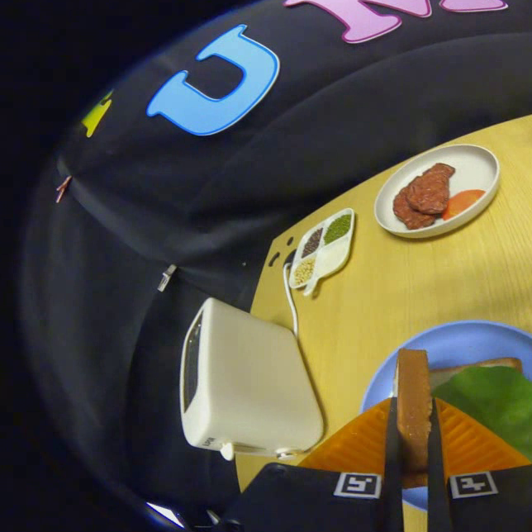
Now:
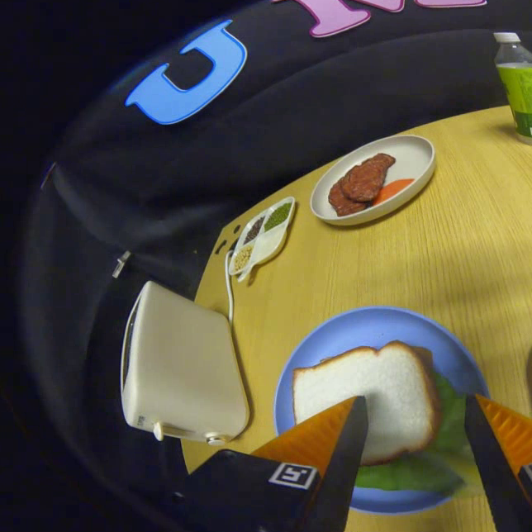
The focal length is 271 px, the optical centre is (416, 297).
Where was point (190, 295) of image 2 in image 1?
[245, 308]
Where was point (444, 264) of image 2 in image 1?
[526, 276]
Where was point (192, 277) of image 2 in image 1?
[245, 289]
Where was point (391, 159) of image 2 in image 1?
[452, 169]
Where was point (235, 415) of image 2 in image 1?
[310, 430]
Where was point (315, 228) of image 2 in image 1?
[381, 240]
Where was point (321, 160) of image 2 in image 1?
[372, 170]
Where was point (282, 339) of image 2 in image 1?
[358, 353]
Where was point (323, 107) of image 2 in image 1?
[370, 117]
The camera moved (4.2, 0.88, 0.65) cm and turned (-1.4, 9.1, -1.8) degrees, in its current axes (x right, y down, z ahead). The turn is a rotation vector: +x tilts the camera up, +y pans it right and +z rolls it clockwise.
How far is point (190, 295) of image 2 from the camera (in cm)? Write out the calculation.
Same point in image 1: (245, 308)
Lens distortion: too large to triangulate
Depth by eye ≈ 74.6 cm
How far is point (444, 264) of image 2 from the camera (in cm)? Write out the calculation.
Same point in image 1: (526, 276)
Lens distortion: too large to triangulate
Depth by eye ≈ 26.8 cm
